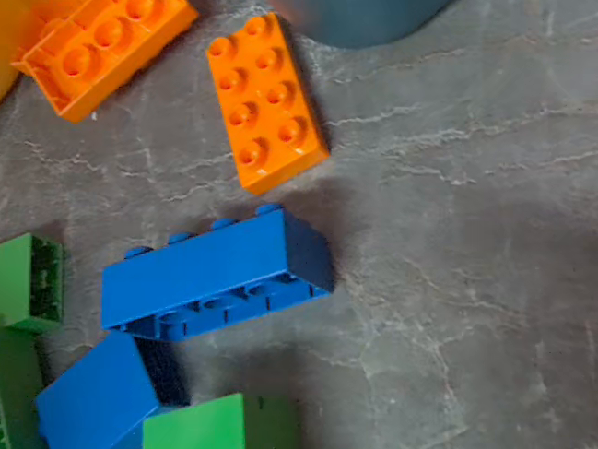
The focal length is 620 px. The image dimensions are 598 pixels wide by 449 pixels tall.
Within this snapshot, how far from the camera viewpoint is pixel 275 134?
23.4cm

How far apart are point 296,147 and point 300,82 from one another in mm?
27

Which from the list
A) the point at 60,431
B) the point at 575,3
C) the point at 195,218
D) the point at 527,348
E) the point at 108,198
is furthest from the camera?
the point at 108,198

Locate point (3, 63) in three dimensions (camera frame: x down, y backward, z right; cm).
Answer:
(-6.7, -30.6, -12.3)

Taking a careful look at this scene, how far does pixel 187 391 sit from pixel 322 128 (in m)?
0.097

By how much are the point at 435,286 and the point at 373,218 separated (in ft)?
0.106

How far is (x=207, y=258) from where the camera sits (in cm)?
20.5

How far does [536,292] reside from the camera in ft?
0.598

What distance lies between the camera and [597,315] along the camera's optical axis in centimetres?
17.1

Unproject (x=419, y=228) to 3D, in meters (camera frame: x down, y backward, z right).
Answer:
(0.001, -0.207, 0.042)

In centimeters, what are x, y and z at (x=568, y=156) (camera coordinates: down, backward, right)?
(-2.1, -18.8, 8.8)

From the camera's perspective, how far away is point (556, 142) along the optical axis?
7.53 inches

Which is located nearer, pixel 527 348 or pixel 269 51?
pixel 527 348

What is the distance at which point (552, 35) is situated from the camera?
202 millimetres

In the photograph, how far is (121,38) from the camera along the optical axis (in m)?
0.269

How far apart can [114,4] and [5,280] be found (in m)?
0.109

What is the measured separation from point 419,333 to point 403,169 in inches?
2.12

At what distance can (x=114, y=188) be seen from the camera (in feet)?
0.906

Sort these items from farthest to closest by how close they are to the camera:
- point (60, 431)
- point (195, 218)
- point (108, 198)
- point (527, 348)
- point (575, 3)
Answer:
point (108, 198) > point (195, 218) > point (60, 431) > point (575, 3) > point (527, 348)

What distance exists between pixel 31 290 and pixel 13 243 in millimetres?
19

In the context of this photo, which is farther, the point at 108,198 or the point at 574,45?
the point at 108,198

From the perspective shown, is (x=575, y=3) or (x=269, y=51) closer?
(x=575, y=3)

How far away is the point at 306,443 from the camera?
206mm
